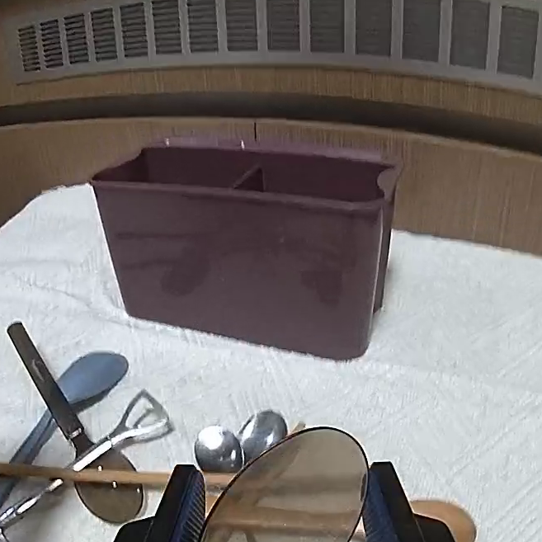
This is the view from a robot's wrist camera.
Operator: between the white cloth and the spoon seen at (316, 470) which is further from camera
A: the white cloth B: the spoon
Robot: A
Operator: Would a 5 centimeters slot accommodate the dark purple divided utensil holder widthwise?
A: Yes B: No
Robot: B
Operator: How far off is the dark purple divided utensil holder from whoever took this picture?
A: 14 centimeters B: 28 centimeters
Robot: B
